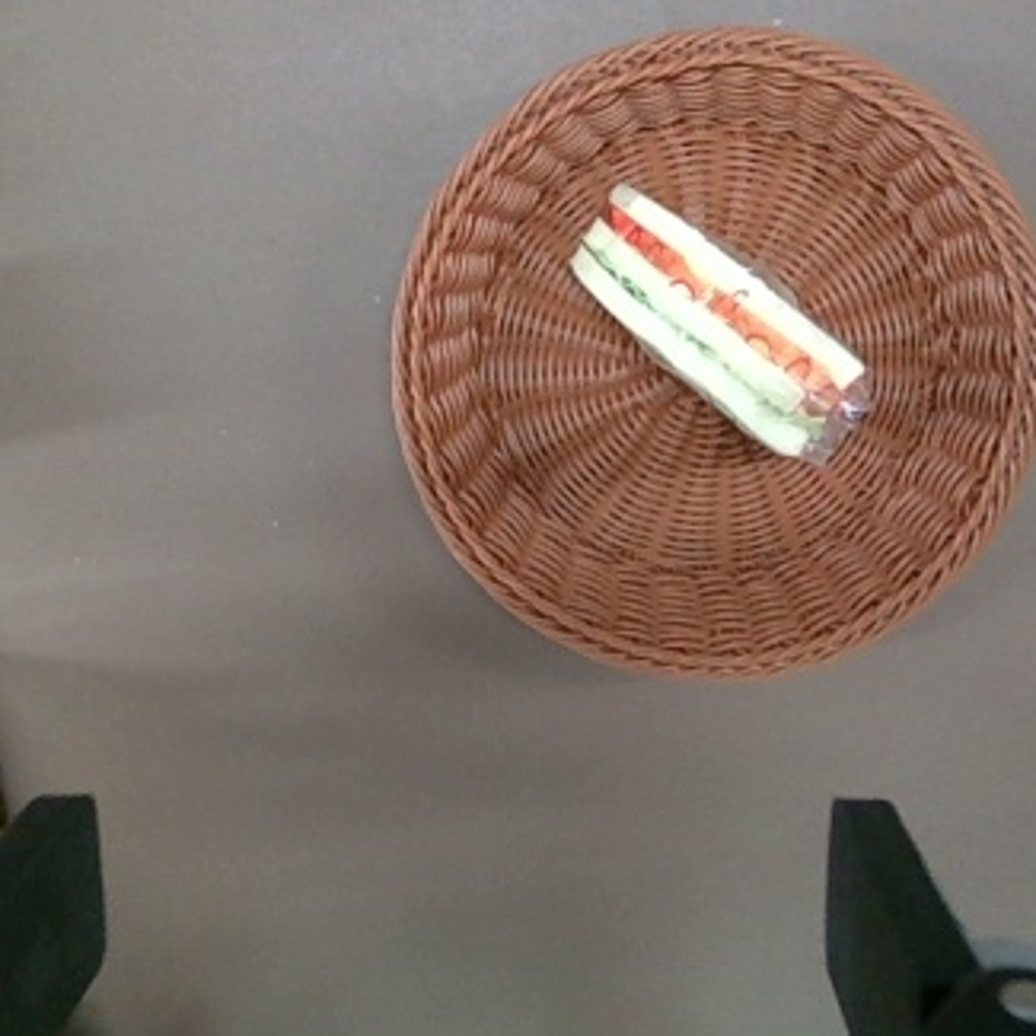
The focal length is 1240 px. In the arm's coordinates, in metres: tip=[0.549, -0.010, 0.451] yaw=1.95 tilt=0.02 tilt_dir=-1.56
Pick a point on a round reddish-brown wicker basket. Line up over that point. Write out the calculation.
Round reddish-brown wicker basket: at (527, 470)
Going straight down, the gripper lands at: (554, 387)
Error right in the picture ~ -0.014 m
Error up in the picture ~ -0.040 m
Picture right, in the arm's axes = (cos(yaw), sin(yaw)) = (cos(1.95), sin(1.95)) = (-0.370, 0.929)
Picture up, in the arm's axes = (-sin(yaw), cos(yaw)) = (-0.929, -0.370)
Move = error right * picture right + error up * picture up = -0.014 * (-0.370, 0.929) + (-0.040) * (-0.929, -0.370) = (0.042, 0.002) m
New position = tip + move = (0.549, -0.010) + (0.042, 0.002) = (0.591, -0.008) m
Distance to move = sqrt(0.042**2 + 0.002**2) = 0.042 m
Lined up already (within 0.02 m)? 0.042 >= 0.02, so no
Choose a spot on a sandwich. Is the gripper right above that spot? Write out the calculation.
Sandwich: at (715, 326)
Going straight down, the gripper lands at: (554, 387)
Error right in the picture ~ 0.068 m
Error up in the picture ~ 0.035 m
Picture right, in the arm's axes = (cos(yaw), sin(yaw)) = (cos(1.95), sin(1.95)) = (-0.370, 0.929)
Picture up, in the arm's axes = (-sin(yaw), cos(yaw)) = (-0.929, -0.370)
Move = error right * picture right + error up * picture up = 0.068 * (-0.370, 0.929) + 0.035 * (-0.929, -0.370) = (-0.058, 0.050) m
New position = tip + move = (0.549, -0.010) + (-0.058, 0.050) = (0.491, 0.040) m
Distance to move = sqrt((-0.058)**2 + 0.050**2) = 0.077 m
Lined up (within 0.02 m)? 0.077 >= 0.02, so no
